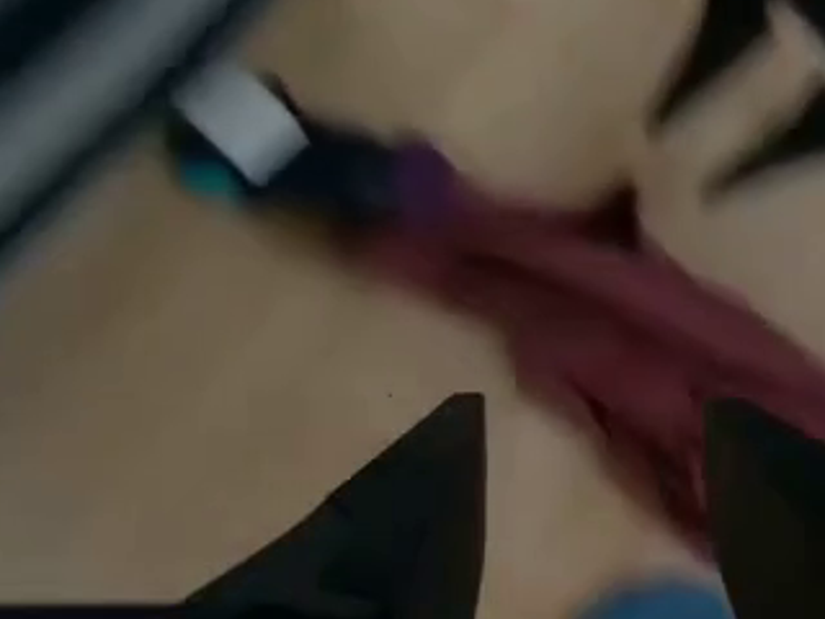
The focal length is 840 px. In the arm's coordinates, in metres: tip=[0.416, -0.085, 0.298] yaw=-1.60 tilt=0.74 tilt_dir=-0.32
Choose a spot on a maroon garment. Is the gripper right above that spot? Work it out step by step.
Maroon garment: pixel (632, 344)
Spot straight below the gripper: (385, 555)
Offset right in the image ~ 0.107 m
Offset up in the image ~ 0.094 m
Image right, in the arm's axes = (cos(yaw), sin(yaw)) = (cos(-1.60), sin(-1.60)) = (-0.029, -1.000)
Image up, in the arm's axes = (-sin(yaw), cos(yaw)) = (1.000, -0.029)
Move = offset right * image right + offset up * image up = 0.107 * (-0.029, -1.000) + 0.094 * (1.000, -0.029) = (0.091, -0.110) m
New position = tip + move = (0.416, -0.085) + (0.091, -0.110) = (0.507, -0.195) m
Distance to move = sqrt(0.091**2 + (-0.110)**2) = 0.143 m
Lined up (within 0.02 m)? 0.143 >= 0.02, so no
